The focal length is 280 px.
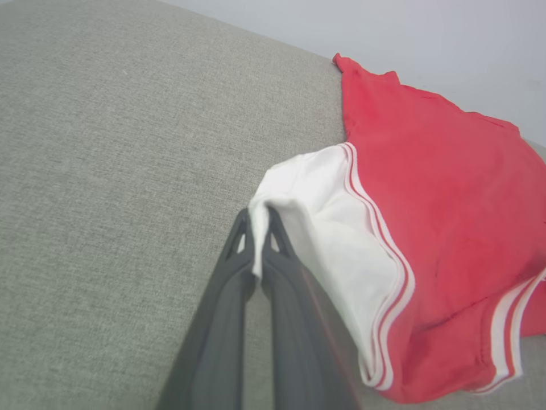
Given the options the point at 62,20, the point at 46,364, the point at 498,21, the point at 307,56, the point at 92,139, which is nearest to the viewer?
the point at 46,364

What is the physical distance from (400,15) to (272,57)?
14.20 inches

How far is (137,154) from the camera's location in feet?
0.619

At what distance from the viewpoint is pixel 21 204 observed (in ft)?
0.491

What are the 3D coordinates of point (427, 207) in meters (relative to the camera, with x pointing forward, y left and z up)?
(0.235, -0.130, -0.002)

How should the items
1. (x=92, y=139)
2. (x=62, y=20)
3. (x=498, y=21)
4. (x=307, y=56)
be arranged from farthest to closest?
(x=498, y=21), (x=307, y=56), (x=62, y=20), (x=92, y=139)

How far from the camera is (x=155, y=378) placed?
13.4 cm

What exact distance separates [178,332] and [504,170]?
0.370 m

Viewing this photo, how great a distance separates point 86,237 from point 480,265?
0.273m

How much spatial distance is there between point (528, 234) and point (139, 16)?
19.07 inches

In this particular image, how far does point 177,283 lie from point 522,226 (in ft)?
1.019

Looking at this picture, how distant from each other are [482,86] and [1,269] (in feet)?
2.767

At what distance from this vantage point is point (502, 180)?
299 millimetres

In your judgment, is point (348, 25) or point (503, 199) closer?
point (503, 199)

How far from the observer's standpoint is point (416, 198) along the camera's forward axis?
9.37 inches

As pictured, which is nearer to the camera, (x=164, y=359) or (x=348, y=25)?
(x=164, y=359)

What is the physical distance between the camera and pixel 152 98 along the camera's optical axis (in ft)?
0.741

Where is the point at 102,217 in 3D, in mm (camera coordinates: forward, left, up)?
(160, 100, -8)

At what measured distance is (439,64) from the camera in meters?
0.596

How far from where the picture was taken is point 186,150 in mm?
203

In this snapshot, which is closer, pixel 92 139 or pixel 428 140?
pixel 92 139

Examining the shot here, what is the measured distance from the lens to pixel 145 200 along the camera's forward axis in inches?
6.81

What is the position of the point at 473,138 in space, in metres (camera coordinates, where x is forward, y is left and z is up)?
(0.335, -0.243, 0.080)
